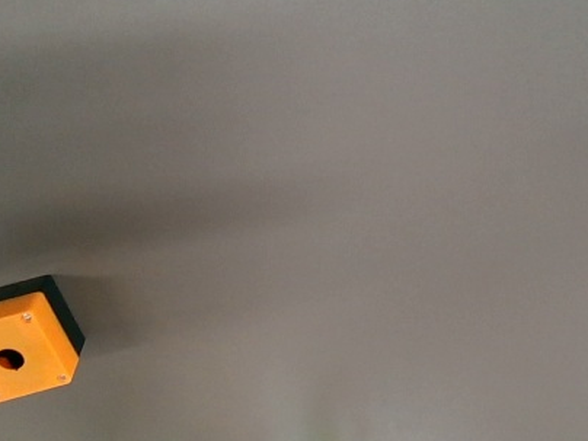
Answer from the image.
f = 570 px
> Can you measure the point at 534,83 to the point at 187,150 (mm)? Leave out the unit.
309
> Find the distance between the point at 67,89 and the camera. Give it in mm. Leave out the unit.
460
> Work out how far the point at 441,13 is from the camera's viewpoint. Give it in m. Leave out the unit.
0.464
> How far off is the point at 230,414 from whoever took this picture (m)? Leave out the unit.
0.603
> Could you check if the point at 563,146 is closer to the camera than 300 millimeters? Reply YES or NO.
NO
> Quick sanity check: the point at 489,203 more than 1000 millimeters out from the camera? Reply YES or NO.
NO
